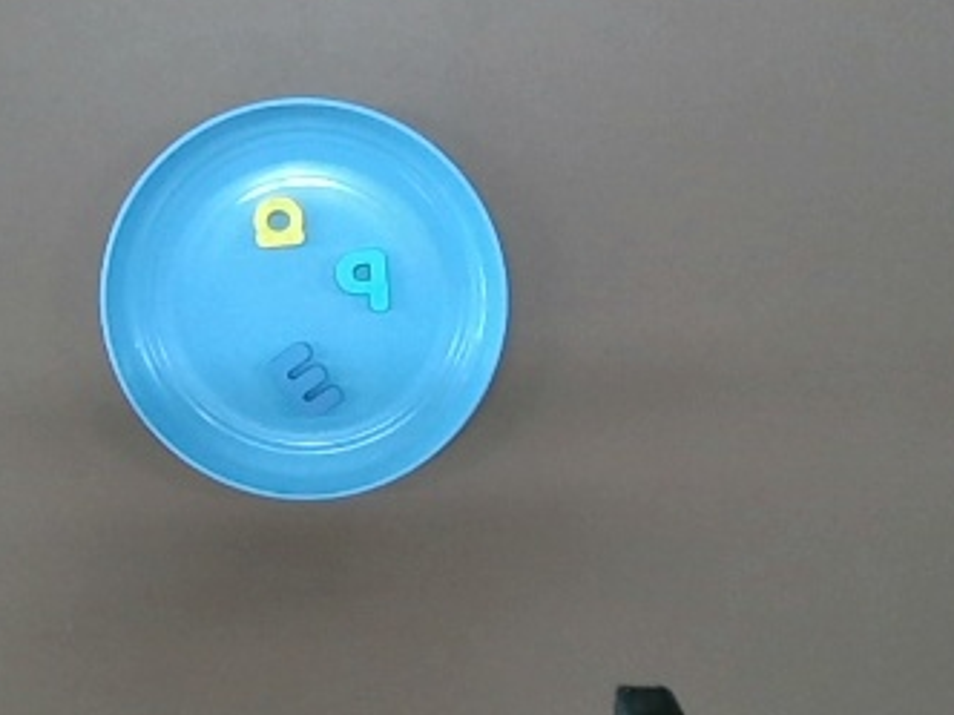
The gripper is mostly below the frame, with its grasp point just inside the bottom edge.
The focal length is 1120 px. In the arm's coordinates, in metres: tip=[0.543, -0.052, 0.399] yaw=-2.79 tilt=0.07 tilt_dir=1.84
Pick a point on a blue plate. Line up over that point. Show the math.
Blue plate: pixel (303, 271)
Going straight down, the gripper lands at: (344, 287)
Offset right in the image ≈ -0.022 m
Offset up in the image ≈ 0.008 m
Image right, in the arm's axes = (cos(yaw), sin(yaw)) = (cos(-2.79), sin(-2.79)) = (-0.939, -0.344)
Image up, in the arm's axes = (-sin(yaw), cos(yaw)) = (0.344, -0.939)
Move = offset right × image right + offset up × image up = -0.022 × (-0.939, -0.344) + 0.008 × (0.344, -0.939) = (0.023, 0.000) m
Target = tip + move = (0.543, -0.052) + (0.023, 0.000) = (0.566, -0.052) m
Distance to move = √(0.023² + 0.000²) = 0.023 m
Lined up already (within 0.02 m)? 0.023 ≥ 0.02, so no
